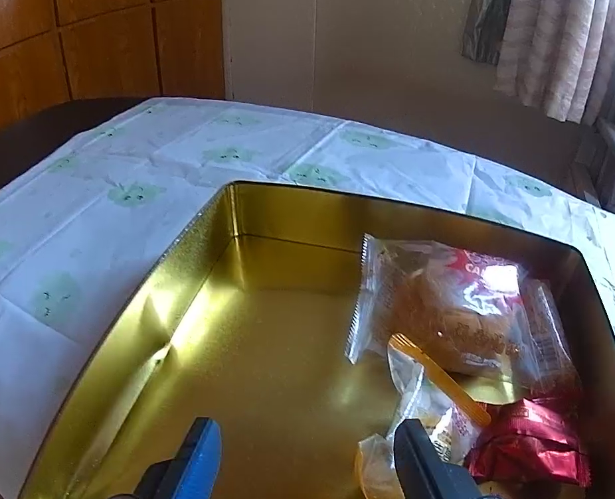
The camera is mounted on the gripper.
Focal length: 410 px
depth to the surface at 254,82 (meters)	1.635
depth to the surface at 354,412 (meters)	0.214
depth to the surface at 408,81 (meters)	1.339
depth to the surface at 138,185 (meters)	0.414
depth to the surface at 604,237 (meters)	0.379
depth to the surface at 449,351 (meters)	0.213
